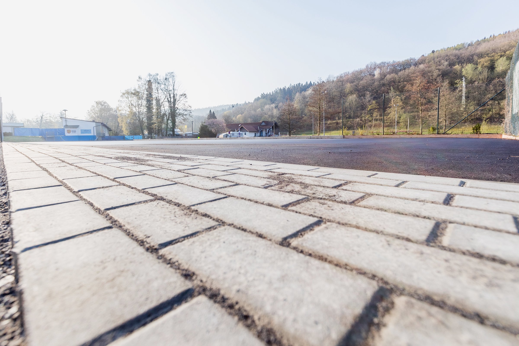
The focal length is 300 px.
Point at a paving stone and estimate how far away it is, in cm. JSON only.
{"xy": [369, 218], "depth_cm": 39.0}
